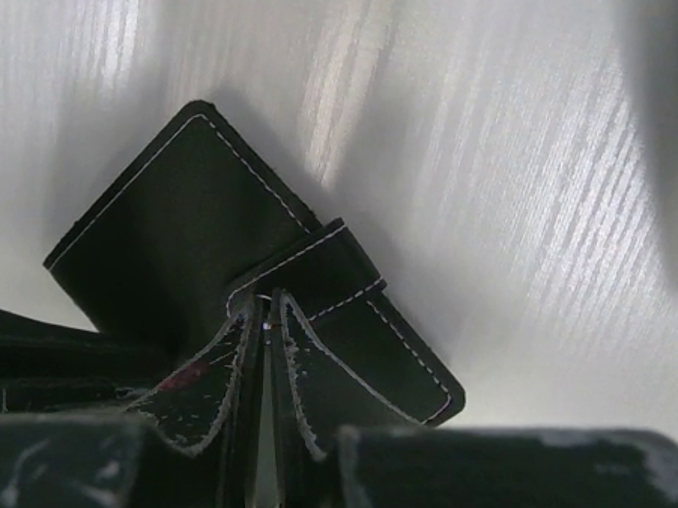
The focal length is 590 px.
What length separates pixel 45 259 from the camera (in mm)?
175

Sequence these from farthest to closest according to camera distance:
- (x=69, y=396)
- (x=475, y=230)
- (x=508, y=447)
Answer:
1. (x=475, y=230)
2. (x=69, y=396)
3. (x=508, y=447)

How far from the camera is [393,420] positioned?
0.077 metres

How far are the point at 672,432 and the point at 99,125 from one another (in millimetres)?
177

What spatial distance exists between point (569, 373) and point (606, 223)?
42mm

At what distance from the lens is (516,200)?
0.150m

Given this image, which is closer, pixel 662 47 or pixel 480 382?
pixel 662 47

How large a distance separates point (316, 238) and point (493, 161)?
0.158 ft

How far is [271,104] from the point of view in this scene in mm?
153

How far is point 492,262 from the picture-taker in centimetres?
15.7

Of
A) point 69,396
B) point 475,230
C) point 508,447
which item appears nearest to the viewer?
point 508,447

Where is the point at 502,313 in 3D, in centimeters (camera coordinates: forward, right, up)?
(16.1, 4.3, -1.5)

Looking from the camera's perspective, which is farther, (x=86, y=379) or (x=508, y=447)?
(x=86, y=379)

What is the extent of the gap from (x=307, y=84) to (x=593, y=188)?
74mm

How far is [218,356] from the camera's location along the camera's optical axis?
10.0cm

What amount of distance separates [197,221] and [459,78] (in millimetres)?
78

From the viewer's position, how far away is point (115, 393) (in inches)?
5.74

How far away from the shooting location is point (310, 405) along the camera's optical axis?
3.22 inches

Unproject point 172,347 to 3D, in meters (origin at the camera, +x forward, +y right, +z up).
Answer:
(0.175, -0.050, -0.028)

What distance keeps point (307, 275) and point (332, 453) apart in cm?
11.8

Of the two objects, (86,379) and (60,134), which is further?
(60,134)

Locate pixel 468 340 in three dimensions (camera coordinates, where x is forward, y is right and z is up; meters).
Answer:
(0.165, 0.035, -0.023)

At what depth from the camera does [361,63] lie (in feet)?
0.478
